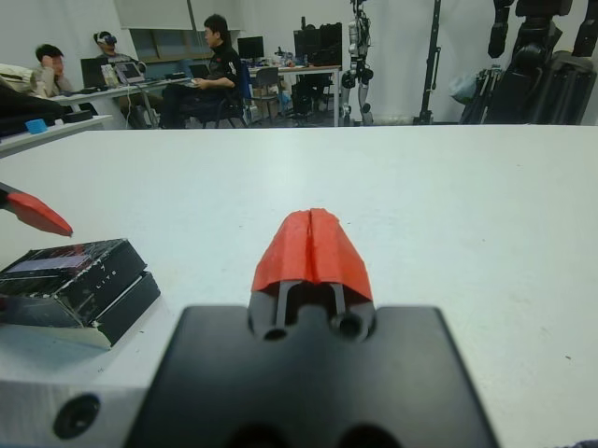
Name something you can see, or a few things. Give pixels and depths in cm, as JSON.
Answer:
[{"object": "lid", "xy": [70, 281], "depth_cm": 14.6}]

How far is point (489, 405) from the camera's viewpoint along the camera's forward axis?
122 millimetres

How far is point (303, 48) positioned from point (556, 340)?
3.12 meters

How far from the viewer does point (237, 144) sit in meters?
0.53

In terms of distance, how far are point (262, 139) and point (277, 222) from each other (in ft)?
1.08

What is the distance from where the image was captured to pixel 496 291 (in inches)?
6.95

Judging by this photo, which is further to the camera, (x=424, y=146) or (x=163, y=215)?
(x=424, y=146)

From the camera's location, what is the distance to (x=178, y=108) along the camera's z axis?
2.12 m

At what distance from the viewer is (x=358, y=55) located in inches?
83.25

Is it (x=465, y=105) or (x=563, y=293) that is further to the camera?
(x=465, y=105)

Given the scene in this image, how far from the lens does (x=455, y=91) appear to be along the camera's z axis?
2060 millimetres

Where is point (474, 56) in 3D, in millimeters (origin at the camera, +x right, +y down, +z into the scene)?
(1222, -1365, 2028)

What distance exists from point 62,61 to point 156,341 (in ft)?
10.25

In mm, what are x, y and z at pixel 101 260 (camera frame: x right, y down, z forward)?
(-119, 11, 159)

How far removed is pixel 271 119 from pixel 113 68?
1443 millimetres

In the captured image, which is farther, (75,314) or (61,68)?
(61,68)

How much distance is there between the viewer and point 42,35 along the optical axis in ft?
6.94

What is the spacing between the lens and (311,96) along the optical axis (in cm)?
295.6
